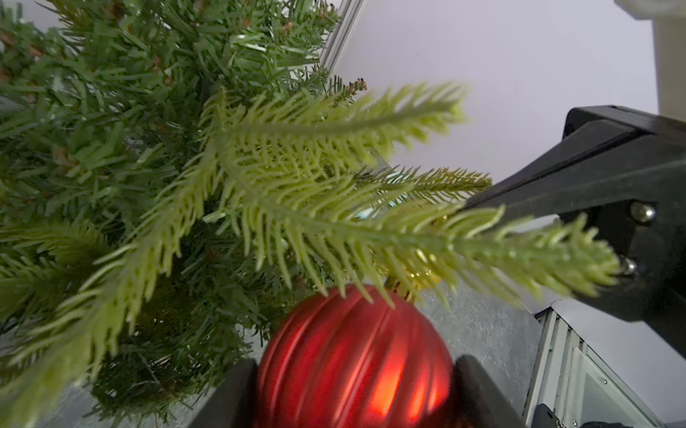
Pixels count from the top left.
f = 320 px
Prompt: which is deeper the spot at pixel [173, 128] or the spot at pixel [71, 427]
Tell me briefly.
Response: Looks like the spot at pixel [71, 427].

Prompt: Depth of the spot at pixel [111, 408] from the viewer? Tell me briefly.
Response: 16.5 centimetres, roughly.

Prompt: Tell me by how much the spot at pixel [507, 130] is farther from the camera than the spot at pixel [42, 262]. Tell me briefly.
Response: 45.0 centimetres more distance.

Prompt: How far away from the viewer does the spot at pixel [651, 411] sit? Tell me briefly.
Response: It's 65.6 centimetres away.

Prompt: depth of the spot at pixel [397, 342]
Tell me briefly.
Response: I'd say 7.7 centimetres.

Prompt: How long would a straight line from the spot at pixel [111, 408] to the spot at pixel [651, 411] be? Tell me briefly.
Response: Roughly 91.6 centimetres in a straight line.

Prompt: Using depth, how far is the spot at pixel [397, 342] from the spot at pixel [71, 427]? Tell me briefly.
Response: approx 36.1 centimetres

